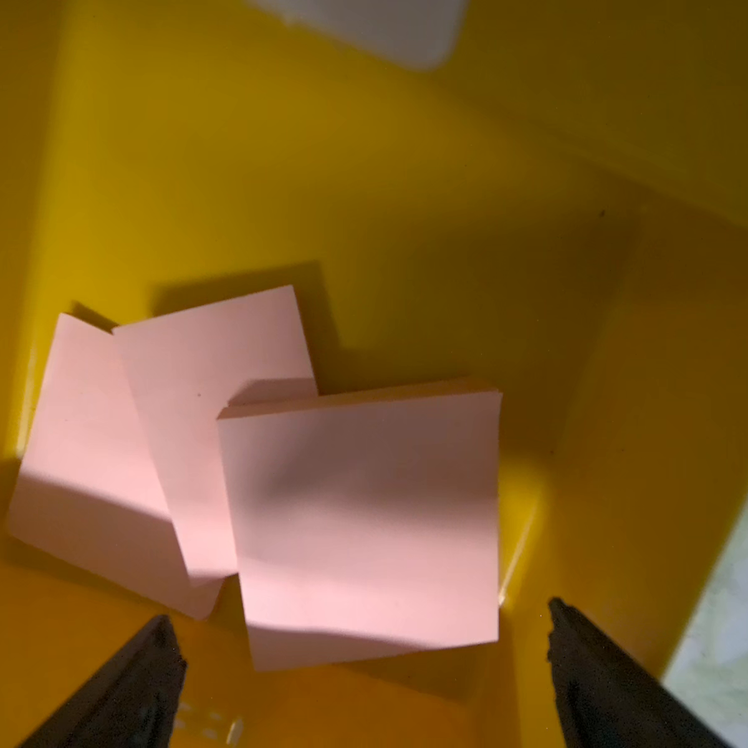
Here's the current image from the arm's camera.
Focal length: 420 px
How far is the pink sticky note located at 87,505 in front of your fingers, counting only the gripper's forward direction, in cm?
5.1 cm.

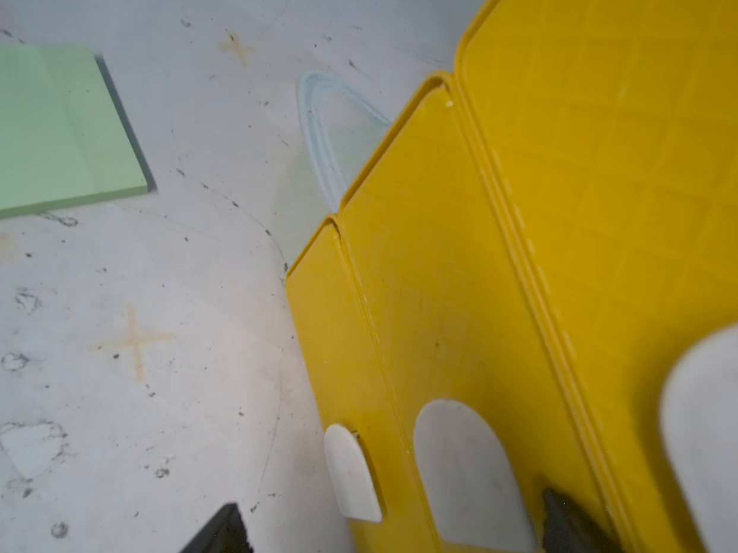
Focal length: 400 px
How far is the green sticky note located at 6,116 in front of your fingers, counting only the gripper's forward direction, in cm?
13.3 cm.

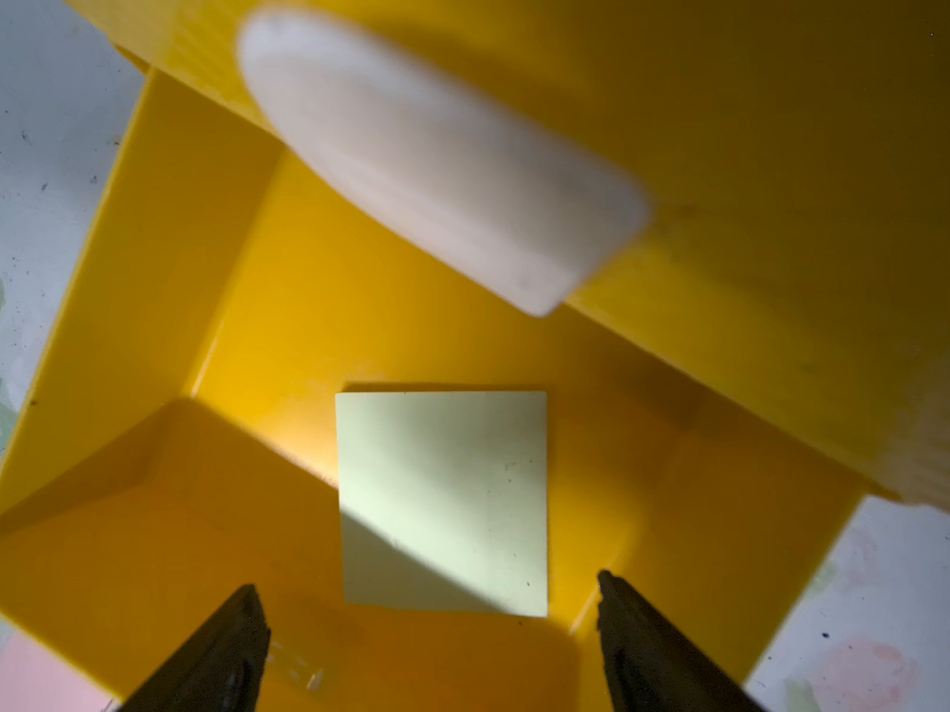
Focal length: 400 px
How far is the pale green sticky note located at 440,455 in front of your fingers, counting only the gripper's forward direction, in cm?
5.4 cm.

